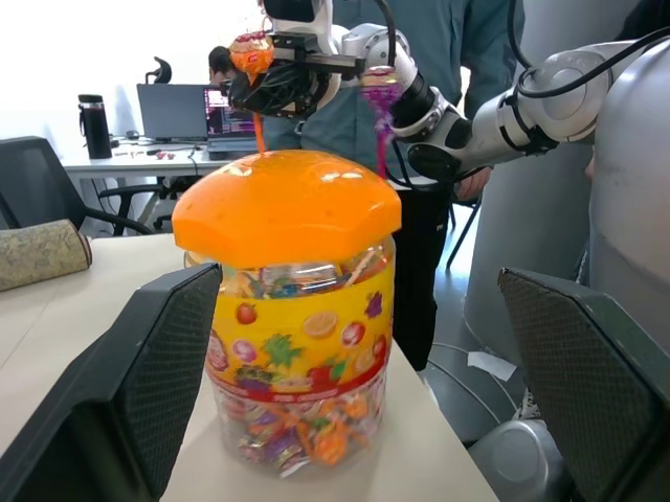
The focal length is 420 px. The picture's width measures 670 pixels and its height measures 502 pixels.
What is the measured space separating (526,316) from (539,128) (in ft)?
1.134

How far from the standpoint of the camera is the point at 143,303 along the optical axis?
0.071 meters

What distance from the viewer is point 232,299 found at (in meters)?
0.224

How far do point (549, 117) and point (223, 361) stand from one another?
333 millimetres

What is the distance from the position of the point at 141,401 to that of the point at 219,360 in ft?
0.650

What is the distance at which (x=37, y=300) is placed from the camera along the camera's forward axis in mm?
498

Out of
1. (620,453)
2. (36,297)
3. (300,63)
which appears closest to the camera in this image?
(620,453)

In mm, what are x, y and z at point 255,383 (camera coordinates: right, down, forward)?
(-47, 78, 245)

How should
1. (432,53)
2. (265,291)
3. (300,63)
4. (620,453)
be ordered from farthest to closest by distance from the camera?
(432,53)
(300,63)
(265,291)
(620,453)

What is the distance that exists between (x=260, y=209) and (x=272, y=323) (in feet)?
0.204

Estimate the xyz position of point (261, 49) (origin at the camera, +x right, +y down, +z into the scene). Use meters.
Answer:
(-0.049, -0.135, 0.274)

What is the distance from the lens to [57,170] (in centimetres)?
118.2

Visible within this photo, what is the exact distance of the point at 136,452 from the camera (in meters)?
0.061

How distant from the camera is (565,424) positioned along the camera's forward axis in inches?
2.97

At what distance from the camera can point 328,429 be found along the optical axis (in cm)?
26.9

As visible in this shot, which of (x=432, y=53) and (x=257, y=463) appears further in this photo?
(x=432, y=53)

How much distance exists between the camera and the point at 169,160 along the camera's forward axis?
1.451 metres

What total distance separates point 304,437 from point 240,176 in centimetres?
17.2

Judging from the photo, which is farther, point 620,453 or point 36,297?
point 36,297

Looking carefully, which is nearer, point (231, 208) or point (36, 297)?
point (231, 208)

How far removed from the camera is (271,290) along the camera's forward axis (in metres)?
0.220

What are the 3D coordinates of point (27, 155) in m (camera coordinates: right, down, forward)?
(-0.796, -0.251, 1.055)
